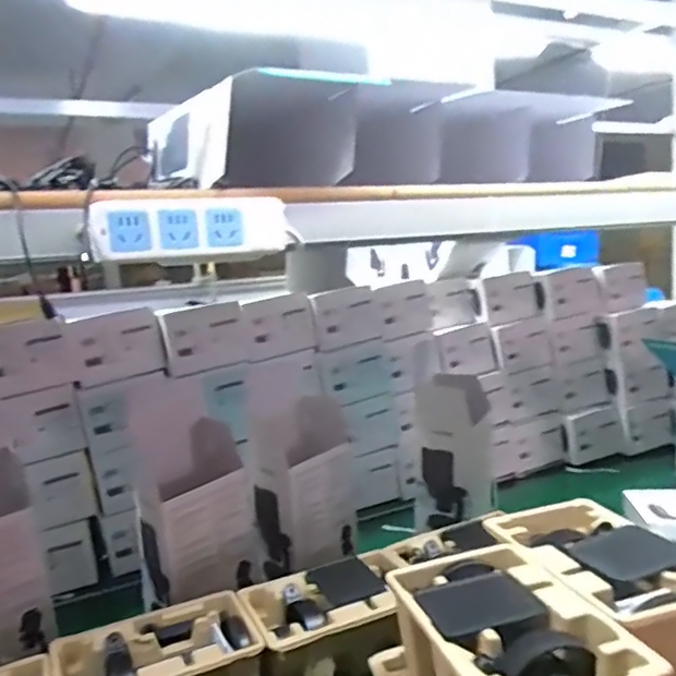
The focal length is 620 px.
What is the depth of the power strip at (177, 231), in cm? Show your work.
Edge pixels: (88, 232), (287, 229)
True span ≈ 17.9 cm
Span in pixels = √((287 - 88)² + (232 - 229)²) = 199 px
Distance from the camera = focal length × true span / span in pixels = 620 × 17.9 / 199 = 55.8 cm
